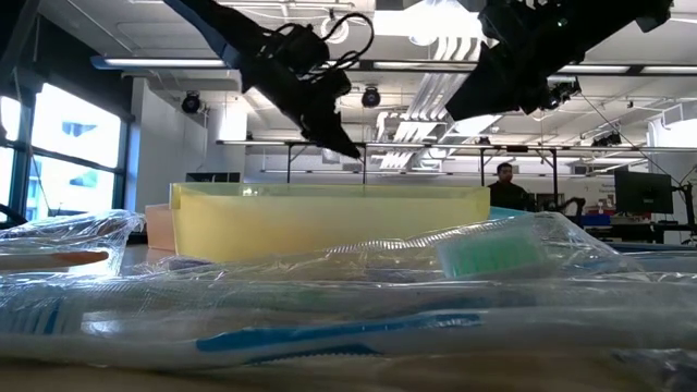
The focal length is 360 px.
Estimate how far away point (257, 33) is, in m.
0.52
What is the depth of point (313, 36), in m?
0.58
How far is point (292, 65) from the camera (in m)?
0.57
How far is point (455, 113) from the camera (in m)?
0.45
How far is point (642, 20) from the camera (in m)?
0.36
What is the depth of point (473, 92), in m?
0.40
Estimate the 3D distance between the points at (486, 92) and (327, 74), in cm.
25.5
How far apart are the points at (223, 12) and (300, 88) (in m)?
0.15
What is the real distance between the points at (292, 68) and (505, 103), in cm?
33.3
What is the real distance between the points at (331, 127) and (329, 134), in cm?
1.1
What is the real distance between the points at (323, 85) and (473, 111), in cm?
22.9
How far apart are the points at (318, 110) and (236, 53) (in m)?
0.16
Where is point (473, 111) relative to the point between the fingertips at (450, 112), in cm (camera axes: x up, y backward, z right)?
0.1, -0.1, 2.8
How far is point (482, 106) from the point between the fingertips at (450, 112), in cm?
4.0
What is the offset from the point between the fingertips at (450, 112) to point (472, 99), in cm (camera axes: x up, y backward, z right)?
0.6, 3.7, 1.4
